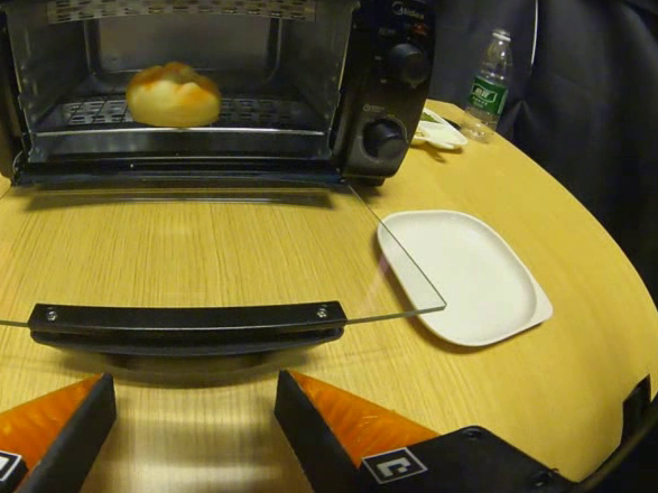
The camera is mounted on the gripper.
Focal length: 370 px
camera range to pixel (89, 368): 14.2cm
estimated 3D distance, pixel (132, 235) to the plate seen at (464, 277): 24.5cm
the plate seen at (464, 277) z distance from camera: 26.4cm
direct distance pixel (89, 368)–the oven seen at (383, 86): 27.3cm
pixel (149, 142) distance from pixel (206, 350): 18.3cm
more distant: pixel (386, 341) or pixel (439, 156): pixel (439, 156)
